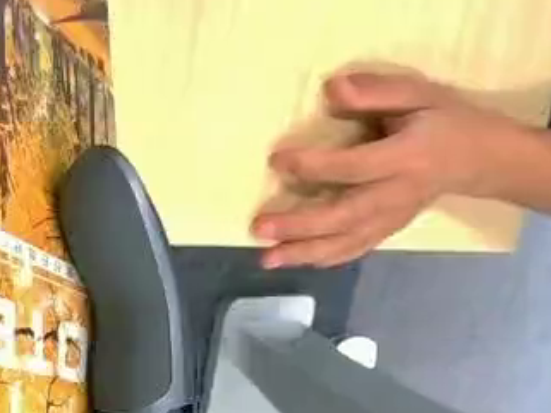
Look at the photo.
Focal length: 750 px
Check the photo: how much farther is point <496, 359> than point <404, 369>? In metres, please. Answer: ~0.45 m
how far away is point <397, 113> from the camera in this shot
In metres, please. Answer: ~0.44 m
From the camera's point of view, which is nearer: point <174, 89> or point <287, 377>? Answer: Point <174, 89>
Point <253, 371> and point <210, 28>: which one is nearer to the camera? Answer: Point <210, 28>
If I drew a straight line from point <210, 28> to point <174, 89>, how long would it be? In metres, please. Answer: ~0.04 m
